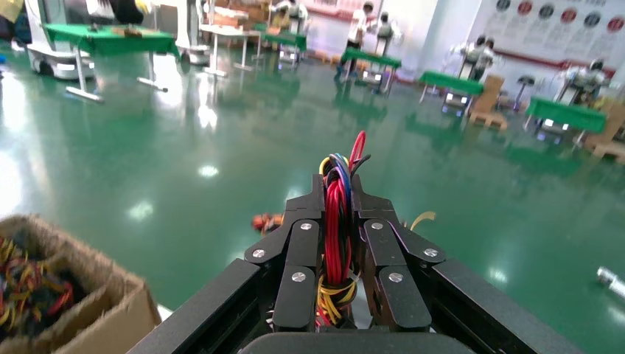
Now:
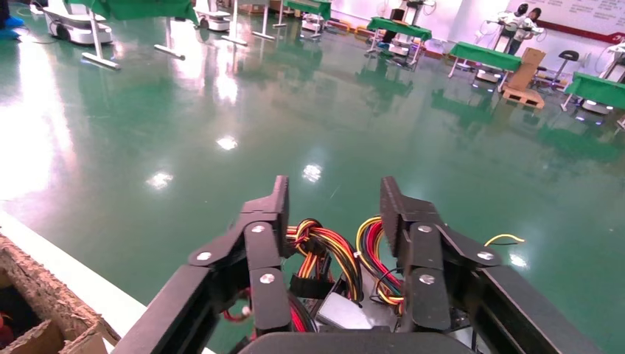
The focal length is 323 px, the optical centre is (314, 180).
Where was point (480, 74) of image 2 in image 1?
[448, 100]
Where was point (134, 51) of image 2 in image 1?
[117, 85]
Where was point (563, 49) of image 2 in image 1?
[520, 76]
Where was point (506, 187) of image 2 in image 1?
[475, 202]
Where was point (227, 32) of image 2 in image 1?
[207, 65]
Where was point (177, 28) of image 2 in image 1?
[159, 62]
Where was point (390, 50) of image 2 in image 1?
[364, 79]
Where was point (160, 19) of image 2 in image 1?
[142, 54]
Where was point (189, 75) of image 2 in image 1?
[171, 106]
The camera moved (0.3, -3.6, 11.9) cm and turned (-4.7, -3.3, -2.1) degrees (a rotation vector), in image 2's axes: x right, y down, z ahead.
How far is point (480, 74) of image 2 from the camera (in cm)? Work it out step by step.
Match in image 1: (448, 100)
Lens distortion: small
Corrected for the turn = (448, 100) rotated by (4.7, 3.3, 2.1) degrees = (477, 74)
Parallax in x = 477 - 480 = -3 px, too small to triangulate
Depth by eye ~ 519.7 cm
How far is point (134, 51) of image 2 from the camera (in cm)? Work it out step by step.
Match in image 1: (117, 85)
Lens distortion: small
Corrected for the turn = (117, 85) rotated by (4.7, 3.3, 2.1) degrees = (141, 52)
Parallax in x = 141 - 134 = 7 px, too small to triangulate
Depth by eye ~ 343.8 cm
